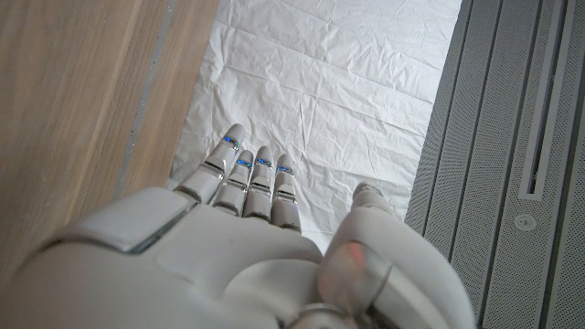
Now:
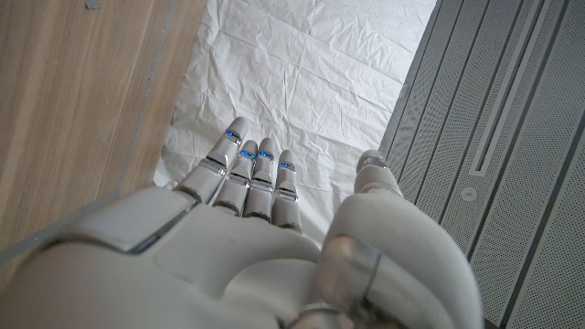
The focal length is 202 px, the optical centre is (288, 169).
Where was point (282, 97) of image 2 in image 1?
[299, 132]
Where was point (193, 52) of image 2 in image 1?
[195, 92]
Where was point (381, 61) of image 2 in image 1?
[407, 82]
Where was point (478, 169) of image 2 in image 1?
[530, 192]
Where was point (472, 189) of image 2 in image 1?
[528, 216]
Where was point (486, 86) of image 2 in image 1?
[518, 97]
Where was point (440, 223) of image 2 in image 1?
[493, 259]
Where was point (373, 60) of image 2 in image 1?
[397, 82]
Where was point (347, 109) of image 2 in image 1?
[375, 138]
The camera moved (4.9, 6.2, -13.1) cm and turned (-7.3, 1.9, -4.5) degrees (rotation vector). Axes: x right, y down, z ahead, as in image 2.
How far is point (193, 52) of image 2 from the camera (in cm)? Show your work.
In image 1: (195, 92)
Lens distortion: small, but non-square pixels can throw off triangulation
Depth by eye ≈ 65.9 cm
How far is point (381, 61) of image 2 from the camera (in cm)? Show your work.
In image 1: (407, 82)
Lens distortion: small, but non-square pixels can throw off triangulation
Depth by eye ≈ 86.0 cm
